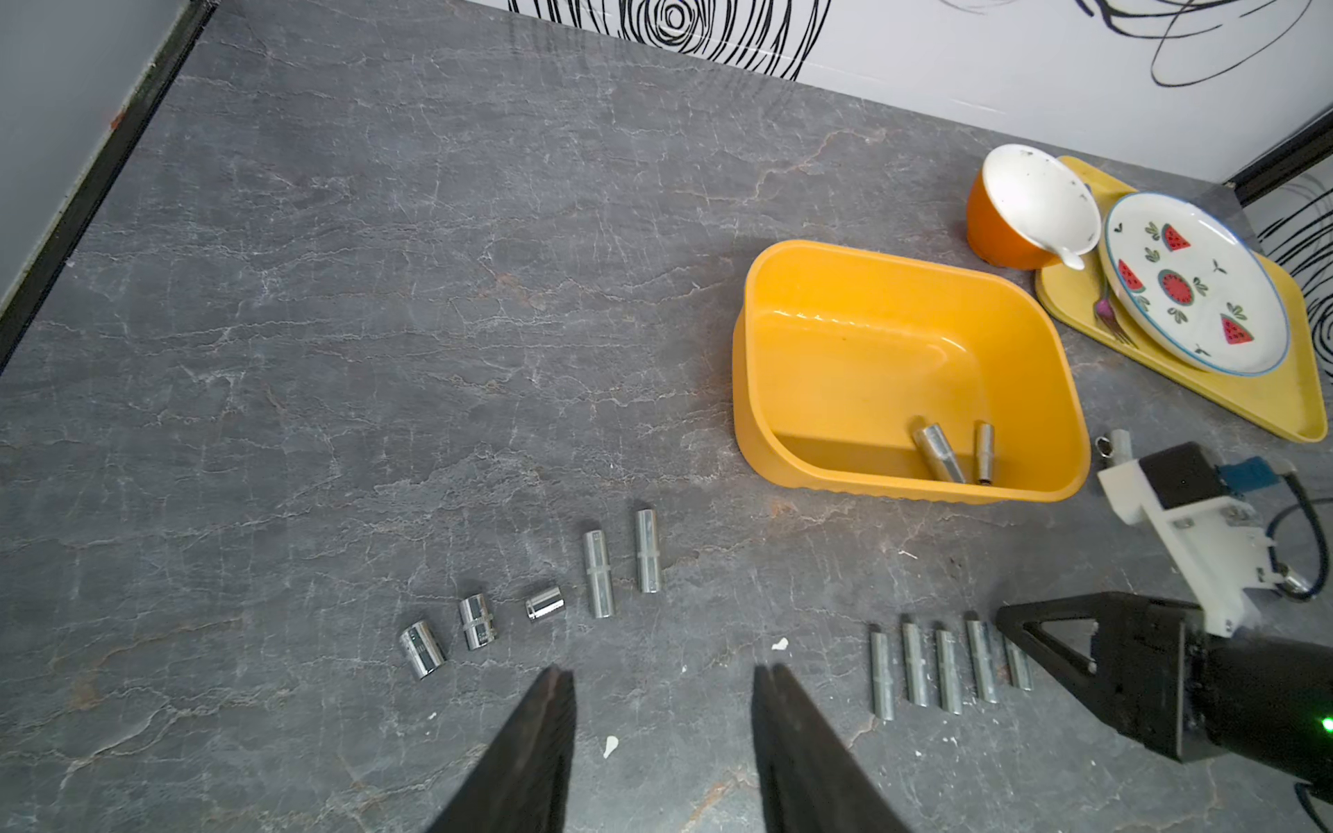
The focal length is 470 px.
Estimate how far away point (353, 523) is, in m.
0.277
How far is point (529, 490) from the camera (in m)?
0.303
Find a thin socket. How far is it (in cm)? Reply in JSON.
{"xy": [594, 542], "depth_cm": 28.8}
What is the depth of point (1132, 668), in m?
0.244
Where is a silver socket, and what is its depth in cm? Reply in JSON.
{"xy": [418, 643], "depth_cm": 25.1}
